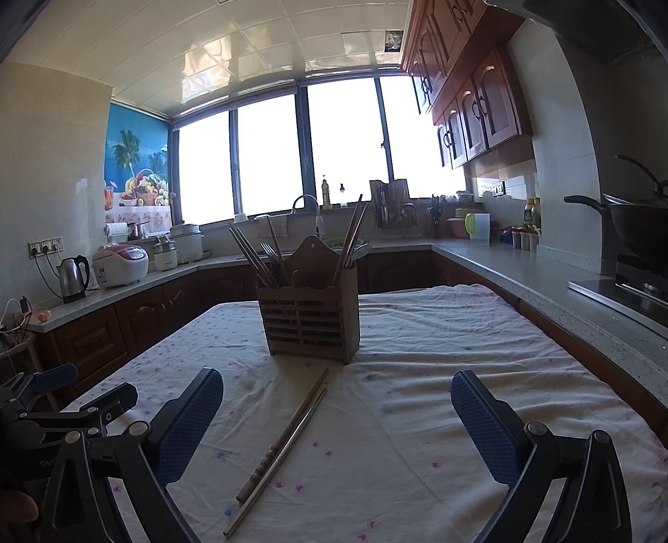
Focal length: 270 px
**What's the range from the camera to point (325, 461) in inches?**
7.9 in

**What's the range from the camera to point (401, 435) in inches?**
8.8 in

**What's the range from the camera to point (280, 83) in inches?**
78.2 in

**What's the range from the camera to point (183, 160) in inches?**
88.2 in

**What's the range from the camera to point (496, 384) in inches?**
10.5 in

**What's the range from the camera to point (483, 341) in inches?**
15.1 in

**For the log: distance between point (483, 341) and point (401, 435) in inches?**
9.6 in

